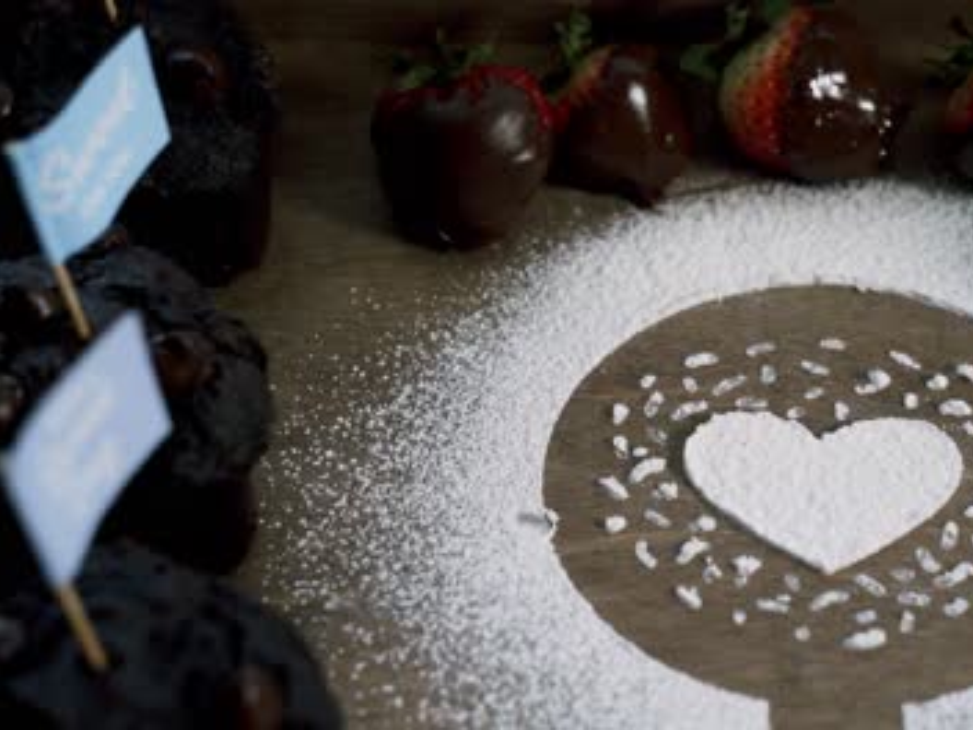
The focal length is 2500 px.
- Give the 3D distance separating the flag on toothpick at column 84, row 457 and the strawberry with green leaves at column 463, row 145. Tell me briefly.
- Around 16.1 centimetres, point to point.
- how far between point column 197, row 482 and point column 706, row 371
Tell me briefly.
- Looks like 12.4 centimetres.
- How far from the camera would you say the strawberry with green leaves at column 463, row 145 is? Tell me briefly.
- Estimated at 54.5 centimetres.
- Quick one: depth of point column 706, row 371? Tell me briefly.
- It's roughly 54.5 centimetres from the lens.
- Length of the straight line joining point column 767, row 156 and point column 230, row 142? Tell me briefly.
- Just about 12.6 centimetres.
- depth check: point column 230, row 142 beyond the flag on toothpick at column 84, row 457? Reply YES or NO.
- YES
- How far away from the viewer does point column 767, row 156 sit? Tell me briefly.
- It's roughly 58.1 centimetres from the lens.
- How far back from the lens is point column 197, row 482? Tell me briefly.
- About 47.5 centimetres.
